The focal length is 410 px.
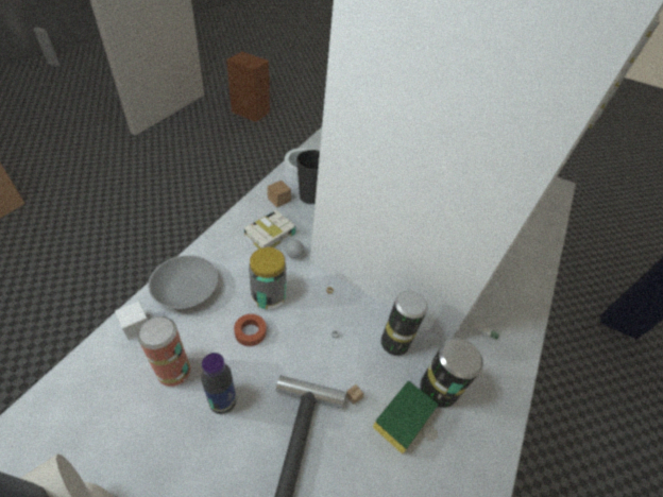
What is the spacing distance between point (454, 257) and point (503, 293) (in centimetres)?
29.0

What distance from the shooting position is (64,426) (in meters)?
0.607

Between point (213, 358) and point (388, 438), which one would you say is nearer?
point (213, 358)

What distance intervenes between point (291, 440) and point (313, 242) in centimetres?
36.5

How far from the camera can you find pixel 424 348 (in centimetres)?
75.4

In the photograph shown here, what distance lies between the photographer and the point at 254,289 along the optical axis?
736 mm

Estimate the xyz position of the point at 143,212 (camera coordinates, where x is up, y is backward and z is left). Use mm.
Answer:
(193, -2215, 1017)

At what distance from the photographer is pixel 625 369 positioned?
185.9 cm

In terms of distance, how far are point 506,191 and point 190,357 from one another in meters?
0.559

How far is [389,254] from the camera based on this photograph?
715 millimetres

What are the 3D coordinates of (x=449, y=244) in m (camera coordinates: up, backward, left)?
(0.006, -0.627, -0.181)

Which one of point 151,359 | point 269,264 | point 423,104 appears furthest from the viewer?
point 269,264

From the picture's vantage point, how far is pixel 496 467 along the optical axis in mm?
629

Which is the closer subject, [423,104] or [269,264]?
[423,104]

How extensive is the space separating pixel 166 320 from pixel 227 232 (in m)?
0.339

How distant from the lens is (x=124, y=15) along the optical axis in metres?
2.255

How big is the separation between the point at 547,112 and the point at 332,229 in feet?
1.347

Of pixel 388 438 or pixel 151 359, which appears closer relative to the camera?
pixel 151 359

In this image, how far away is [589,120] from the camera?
1.420 feet

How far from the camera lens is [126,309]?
702 millimetres

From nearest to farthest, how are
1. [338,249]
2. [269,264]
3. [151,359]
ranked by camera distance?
1. [151,359]
2. [269,264]
3. [338,249]

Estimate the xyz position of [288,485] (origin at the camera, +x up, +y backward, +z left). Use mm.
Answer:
(-326, -562, 59)

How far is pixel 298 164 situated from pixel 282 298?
12.40 inches
